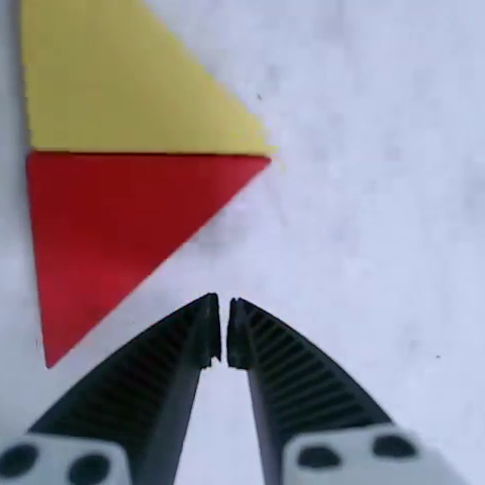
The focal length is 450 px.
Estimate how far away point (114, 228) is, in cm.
13.8
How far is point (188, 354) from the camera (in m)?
0.106
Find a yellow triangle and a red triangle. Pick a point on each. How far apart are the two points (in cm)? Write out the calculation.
Yellow triangle: at (113, 85), depth ≈ 12.6 cm
Red triangle: at (111, 214), depth ≈ 13.7 cm
Offset in the image plane ≈ 3.5 cm
Depth offset = 13.7 - 12.6 = 1.1 cm
Distance = sqrt(offset in the image plane^2 + depth offset^2) = sqrt(3.5^2 + 1.1^2) = 3.7 cm
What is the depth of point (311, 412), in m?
0.087
